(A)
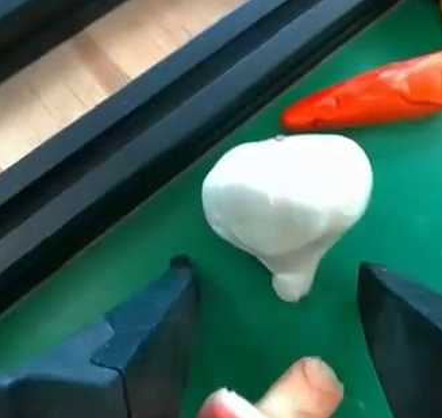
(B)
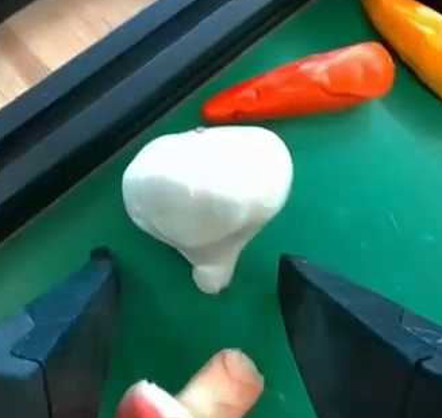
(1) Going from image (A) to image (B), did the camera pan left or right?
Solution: Right
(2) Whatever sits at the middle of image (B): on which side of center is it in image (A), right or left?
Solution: Right
